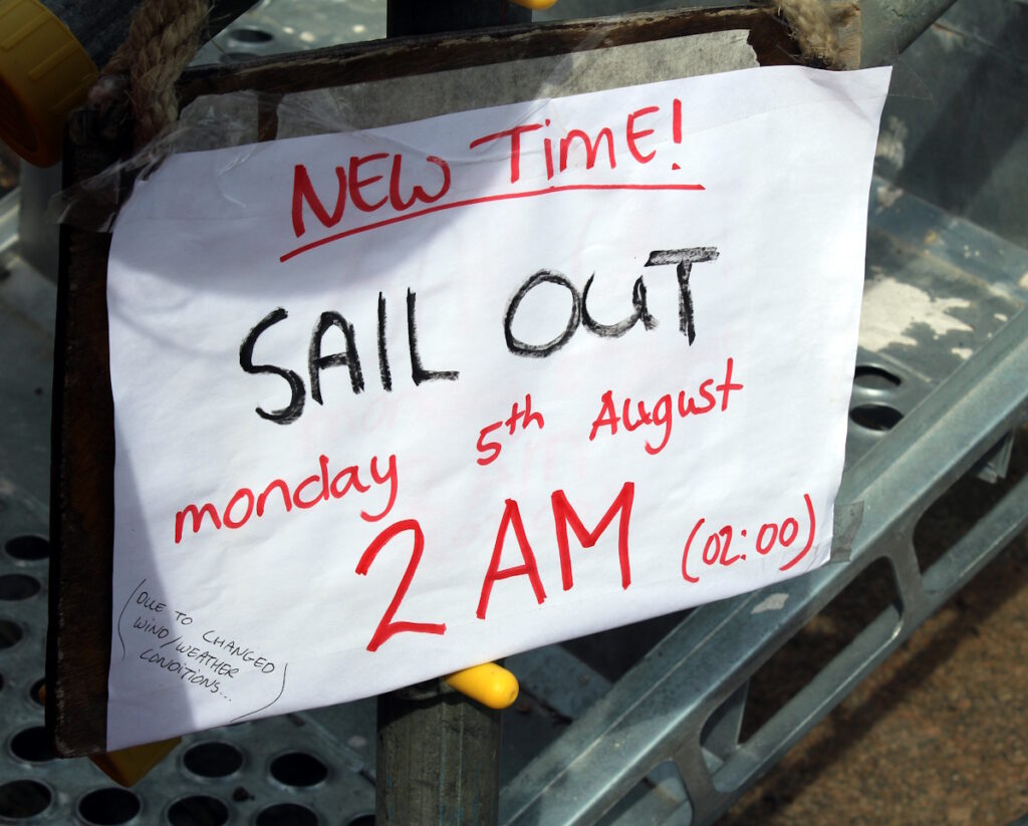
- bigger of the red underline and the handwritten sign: The handwritten sign.
